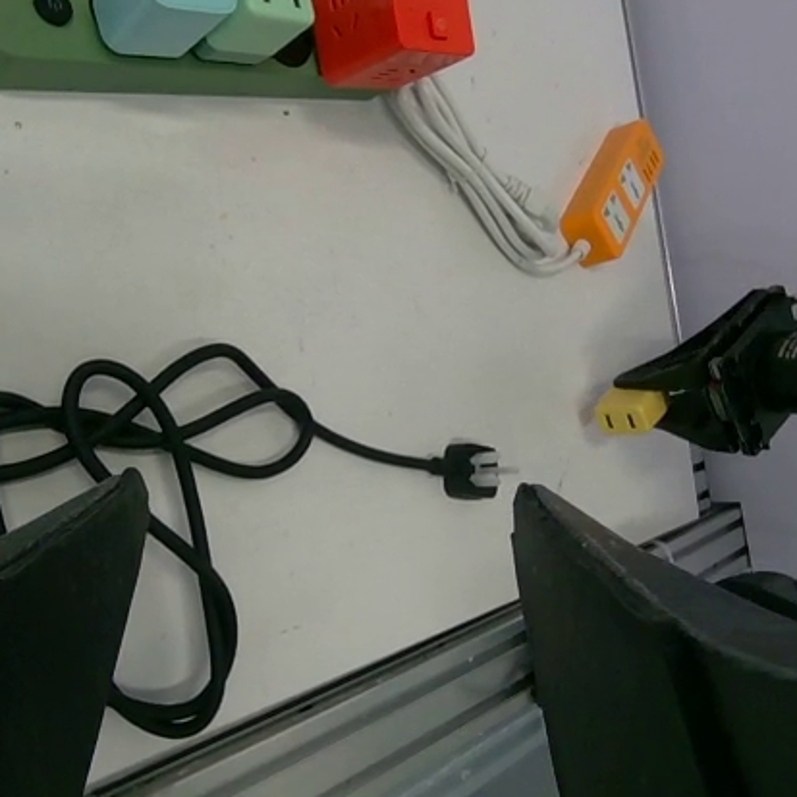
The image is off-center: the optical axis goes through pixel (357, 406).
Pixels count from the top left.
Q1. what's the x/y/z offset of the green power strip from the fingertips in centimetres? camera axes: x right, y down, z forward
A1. (-13.2, -15.9, 14.7)

